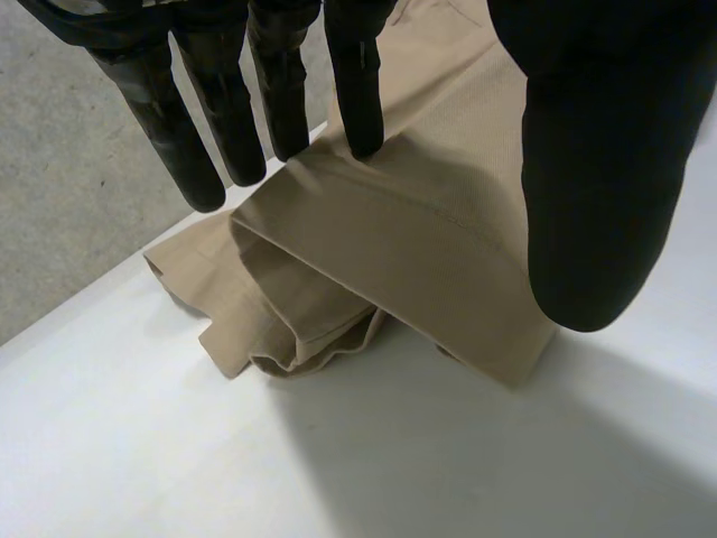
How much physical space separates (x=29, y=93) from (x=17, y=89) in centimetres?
1.2

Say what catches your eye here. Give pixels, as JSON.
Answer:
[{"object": "shorts", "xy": [426, 235]}]

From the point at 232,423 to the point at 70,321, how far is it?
34.7 centimetres

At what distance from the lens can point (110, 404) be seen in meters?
0.334

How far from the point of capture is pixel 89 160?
584 millimetres

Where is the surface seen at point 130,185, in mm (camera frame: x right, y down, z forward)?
(-321, -122, 612)

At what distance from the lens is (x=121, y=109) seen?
58.5cm

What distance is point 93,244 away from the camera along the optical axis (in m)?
0.610

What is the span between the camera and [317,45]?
0.673 meters

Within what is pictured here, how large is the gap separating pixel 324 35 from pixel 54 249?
1.632ft

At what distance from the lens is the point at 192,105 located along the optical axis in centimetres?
61.7

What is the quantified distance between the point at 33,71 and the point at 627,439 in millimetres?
700

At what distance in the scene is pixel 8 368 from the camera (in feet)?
1.543

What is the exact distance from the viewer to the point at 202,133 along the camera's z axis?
24.84 inches

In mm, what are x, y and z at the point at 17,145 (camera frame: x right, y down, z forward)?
(-430, -160, 547)
